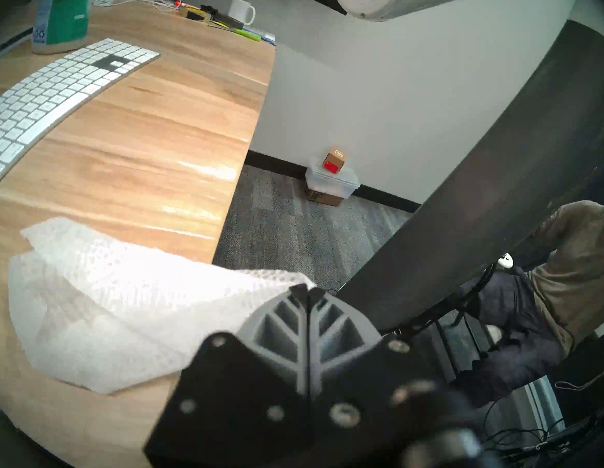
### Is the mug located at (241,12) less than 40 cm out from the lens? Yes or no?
no

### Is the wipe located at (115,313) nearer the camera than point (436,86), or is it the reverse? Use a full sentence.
Of point (436,86) and the wipe located at (115,313), the one nearer the lens is the wipe located at (115,313).

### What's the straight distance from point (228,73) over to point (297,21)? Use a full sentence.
Point (228,73) and point (297,21) are 88.1 cm apart.

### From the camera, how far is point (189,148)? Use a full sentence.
Looking through the camera, point (189,148) is about 25.5 cm away.

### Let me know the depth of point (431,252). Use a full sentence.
Point (431,252) lies at roughly 29.5 cm from the camera.

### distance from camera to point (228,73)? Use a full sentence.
Point (228,73) is at a depth of 45.2 cm.

